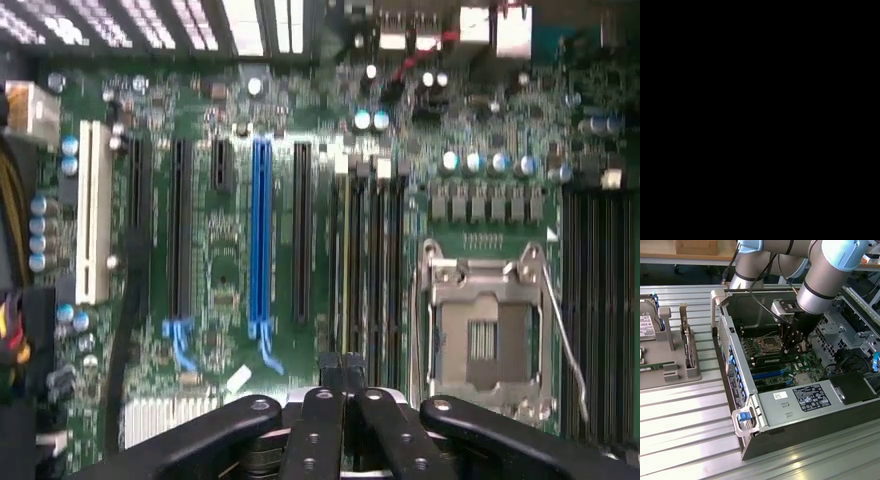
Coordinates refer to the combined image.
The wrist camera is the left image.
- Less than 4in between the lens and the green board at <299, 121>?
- No.
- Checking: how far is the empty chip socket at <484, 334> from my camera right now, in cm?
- 20.4cm.
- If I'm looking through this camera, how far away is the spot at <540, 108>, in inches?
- 8.2in.
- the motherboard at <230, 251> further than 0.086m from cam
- Yes.
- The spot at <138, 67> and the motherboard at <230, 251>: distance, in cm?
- 10.6cm.
